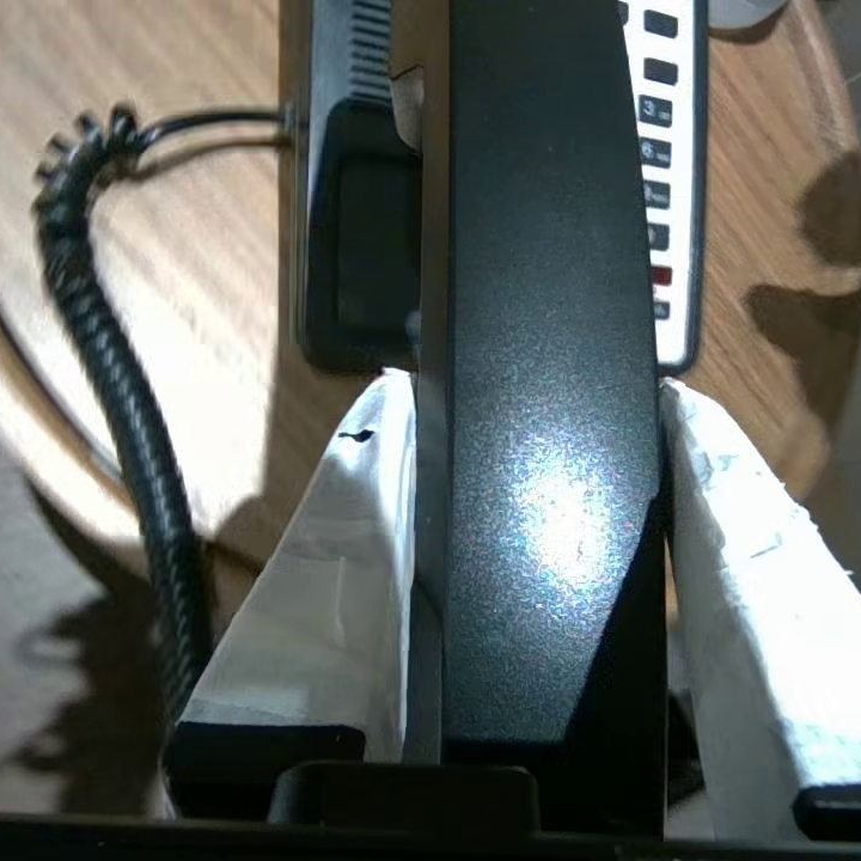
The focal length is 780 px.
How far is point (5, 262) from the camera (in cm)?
22.9
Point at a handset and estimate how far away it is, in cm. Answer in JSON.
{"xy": [538, 300], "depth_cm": 11.9}
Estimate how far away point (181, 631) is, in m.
0.221
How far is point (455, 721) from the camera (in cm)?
10.4
